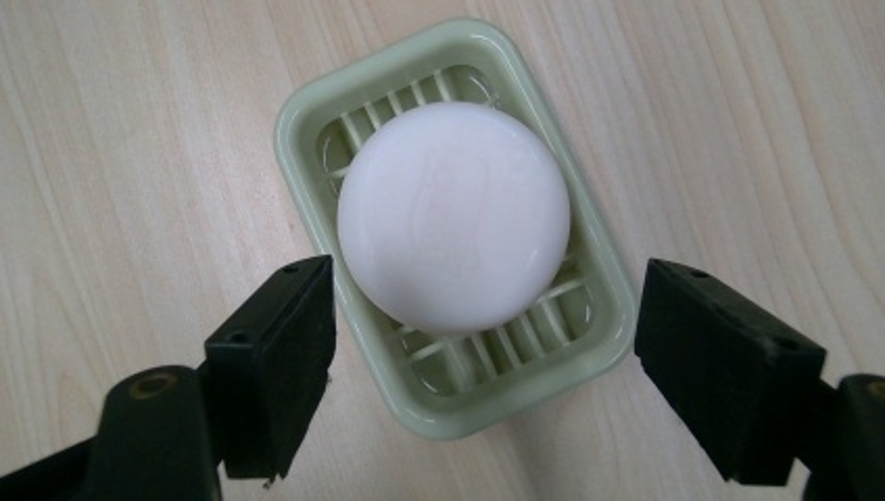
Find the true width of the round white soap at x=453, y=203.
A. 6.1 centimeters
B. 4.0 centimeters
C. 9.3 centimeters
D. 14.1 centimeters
A
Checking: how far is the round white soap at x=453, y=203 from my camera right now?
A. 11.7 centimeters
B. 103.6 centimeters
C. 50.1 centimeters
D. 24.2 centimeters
A
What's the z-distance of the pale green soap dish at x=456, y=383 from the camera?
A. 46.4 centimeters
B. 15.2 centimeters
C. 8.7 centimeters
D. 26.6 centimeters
B
